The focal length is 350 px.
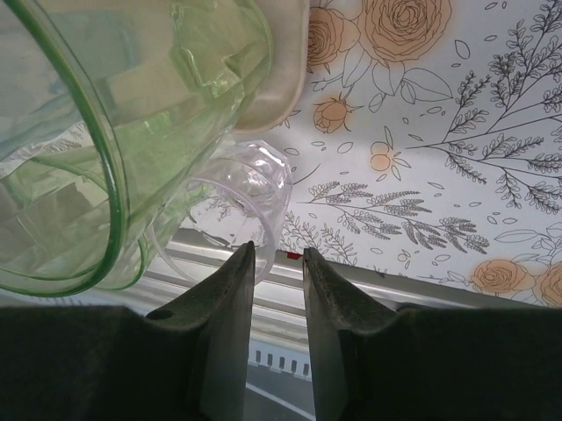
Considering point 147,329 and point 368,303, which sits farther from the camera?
point 368,303

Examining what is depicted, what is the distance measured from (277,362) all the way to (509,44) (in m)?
0.285

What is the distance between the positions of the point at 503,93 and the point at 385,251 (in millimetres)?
109

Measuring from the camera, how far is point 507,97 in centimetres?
16.1

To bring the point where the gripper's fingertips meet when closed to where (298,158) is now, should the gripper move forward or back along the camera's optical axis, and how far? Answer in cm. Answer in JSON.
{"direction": "forward", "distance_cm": 5.6}

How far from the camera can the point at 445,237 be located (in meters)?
0.206

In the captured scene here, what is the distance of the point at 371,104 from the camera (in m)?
0.179

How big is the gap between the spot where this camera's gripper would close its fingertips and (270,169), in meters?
0.071

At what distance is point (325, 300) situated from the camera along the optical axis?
0.087m

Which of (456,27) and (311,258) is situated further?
(456,27)

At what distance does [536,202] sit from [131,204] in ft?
0.659

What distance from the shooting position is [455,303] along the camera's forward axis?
228mm

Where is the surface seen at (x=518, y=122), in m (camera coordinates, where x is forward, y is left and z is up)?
(0.165, -0.114, 0.042)

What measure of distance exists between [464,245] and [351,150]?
9.0cm

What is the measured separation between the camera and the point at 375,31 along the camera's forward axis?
0.529 ft

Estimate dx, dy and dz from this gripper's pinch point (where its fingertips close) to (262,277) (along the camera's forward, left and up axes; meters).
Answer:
(0.109, 0.013, -0.032)

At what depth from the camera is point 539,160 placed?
17.1 cm

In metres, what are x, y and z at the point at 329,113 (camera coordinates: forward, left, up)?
(0.187, -0.025, 0.052)

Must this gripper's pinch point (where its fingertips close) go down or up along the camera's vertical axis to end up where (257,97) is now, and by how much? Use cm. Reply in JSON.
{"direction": "up", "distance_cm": 7.9}

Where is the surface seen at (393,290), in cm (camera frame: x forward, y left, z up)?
(23.7, -7.6, -5.6)

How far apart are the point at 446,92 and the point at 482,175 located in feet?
0.163

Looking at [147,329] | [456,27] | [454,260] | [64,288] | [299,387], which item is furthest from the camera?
[299,387]

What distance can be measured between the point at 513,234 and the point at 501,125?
6.6 cm

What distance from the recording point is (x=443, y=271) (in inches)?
8.61

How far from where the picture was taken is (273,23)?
0.167 meters

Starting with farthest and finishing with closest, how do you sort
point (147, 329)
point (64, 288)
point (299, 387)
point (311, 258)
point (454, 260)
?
point (299, 387) > point (454, 260) > point (311, 258) > point (64, 288) > point (147, 329)

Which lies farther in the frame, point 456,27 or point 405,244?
point 405,244
